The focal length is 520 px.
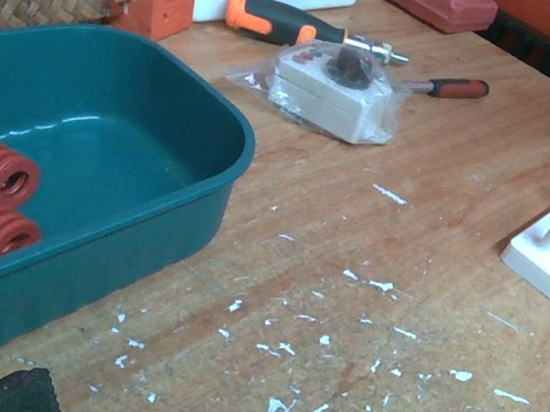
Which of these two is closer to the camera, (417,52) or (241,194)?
(241,194)

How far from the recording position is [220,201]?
0.856ft

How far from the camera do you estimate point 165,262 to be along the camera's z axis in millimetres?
267

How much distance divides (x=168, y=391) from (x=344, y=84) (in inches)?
10.17

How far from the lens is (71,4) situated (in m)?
0.414

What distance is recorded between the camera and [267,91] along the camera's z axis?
409 mm

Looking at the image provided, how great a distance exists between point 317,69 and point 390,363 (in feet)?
0.770

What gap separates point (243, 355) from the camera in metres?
0.250

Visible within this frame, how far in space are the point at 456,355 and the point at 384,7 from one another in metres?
0.522

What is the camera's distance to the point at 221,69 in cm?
45.1

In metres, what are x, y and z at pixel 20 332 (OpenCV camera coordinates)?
(-0.108, 0.054, 0.225)

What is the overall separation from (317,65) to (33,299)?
0.276 meters

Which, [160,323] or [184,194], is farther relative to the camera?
[160,323]

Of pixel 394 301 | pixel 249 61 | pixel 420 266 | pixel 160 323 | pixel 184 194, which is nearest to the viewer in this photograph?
pixel 184 194

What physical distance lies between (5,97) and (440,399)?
0.963ft

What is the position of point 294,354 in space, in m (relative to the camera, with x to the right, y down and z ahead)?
(0.010, 0.073, 0.256)

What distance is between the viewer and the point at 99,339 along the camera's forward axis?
0.240 meters

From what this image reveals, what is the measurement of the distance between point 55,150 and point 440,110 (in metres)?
0.336

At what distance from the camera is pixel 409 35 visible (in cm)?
61.4

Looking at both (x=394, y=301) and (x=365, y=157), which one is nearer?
(x=394, y=301)

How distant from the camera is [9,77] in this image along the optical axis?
12.08 inches

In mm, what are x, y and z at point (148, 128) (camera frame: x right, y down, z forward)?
(-82, -51, 343)

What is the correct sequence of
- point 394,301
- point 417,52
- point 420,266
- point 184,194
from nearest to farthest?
point 184,194 < point 394,301 < point 420,266 < point 417,52
